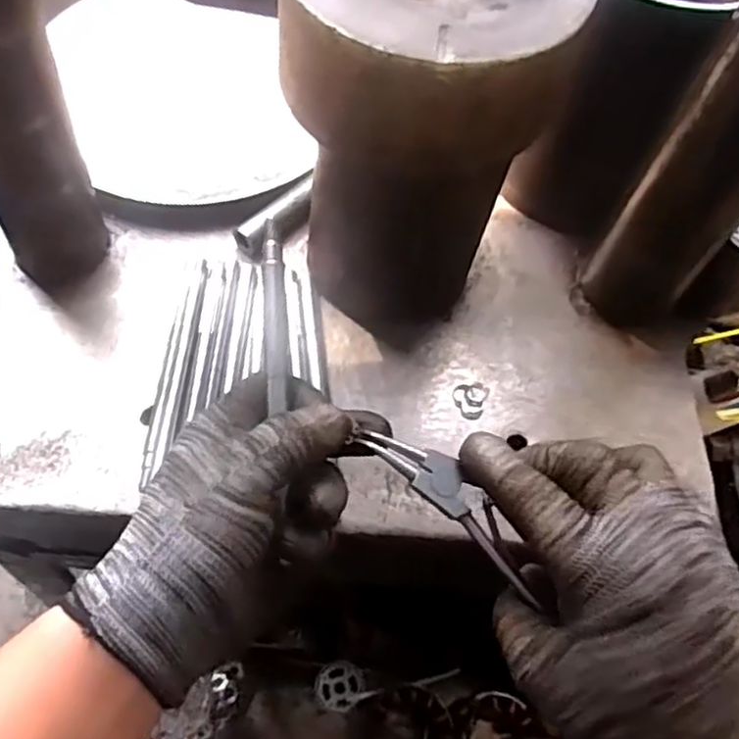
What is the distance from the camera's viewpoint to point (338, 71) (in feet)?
1.055

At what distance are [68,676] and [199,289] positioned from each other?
0.255 metres

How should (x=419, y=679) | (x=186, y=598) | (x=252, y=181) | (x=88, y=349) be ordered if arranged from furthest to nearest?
(x=419, y=679)
(x=252, y=181)
(x=88, y=349)
(x=186, y=598)

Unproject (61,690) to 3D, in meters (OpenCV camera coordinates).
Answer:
(-0.119, 0.124, 0.280)

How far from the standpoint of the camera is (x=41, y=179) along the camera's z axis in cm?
41.7

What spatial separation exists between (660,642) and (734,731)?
3.9 centimetres

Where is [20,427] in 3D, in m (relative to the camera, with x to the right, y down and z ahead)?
(-0.213, 0.036, 0.433)

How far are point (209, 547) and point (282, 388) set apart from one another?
8.8 centimetres

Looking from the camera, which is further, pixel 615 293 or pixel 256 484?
pixel 615 293

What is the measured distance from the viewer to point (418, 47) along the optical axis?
12.11 inches

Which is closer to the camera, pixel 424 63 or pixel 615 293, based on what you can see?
pixel 424 63

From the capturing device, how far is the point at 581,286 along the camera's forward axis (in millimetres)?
528

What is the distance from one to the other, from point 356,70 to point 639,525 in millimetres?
222

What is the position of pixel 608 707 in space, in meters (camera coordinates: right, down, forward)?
(0.088, 0.126, 0.291)

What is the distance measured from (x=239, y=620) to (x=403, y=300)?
0.222 metres

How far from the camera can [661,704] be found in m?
0.283

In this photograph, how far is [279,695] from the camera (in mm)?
775

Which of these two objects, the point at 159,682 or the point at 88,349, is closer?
the point at 159,682

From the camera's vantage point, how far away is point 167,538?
0.962 ft

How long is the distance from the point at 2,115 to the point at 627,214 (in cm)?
37.0

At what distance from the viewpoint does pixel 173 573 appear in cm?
28.9

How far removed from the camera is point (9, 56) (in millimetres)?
354

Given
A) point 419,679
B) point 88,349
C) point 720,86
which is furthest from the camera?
point 419,679
